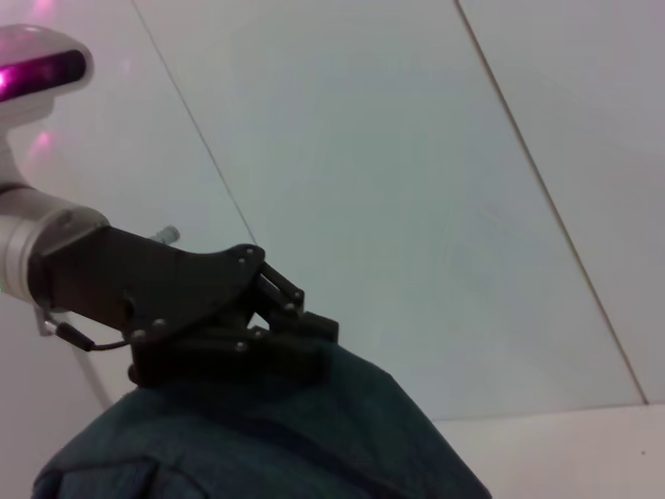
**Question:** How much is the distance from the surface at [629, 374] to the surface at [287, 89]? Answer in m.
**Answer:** It comes to 0.382 meters.

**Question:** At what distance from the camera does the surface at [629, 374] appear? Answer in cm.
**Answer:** Close to 49.2 centimeters.

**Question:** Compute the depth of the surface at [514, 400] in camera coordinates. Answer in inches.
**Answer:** Depth: 22.9 inches.

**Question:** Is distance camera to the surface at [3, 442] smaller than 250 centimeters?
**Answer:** yep

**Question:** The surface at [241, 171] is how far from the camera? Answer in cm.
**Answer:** Approximately 68.0 centimeters.

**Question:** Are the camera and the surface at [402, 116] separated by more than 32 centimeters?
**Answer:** yep

